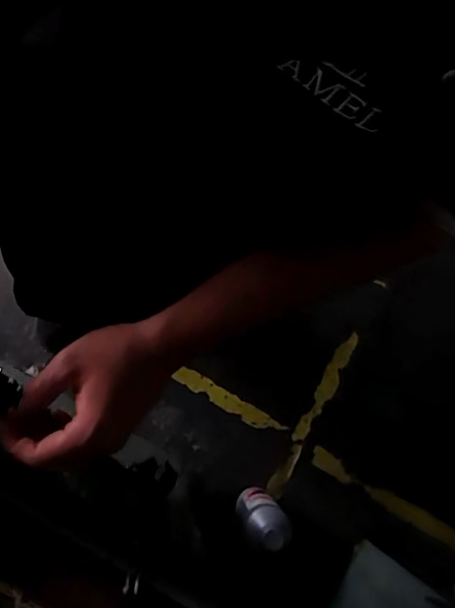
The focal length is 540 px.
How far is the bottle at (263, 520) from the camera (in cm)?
116.9
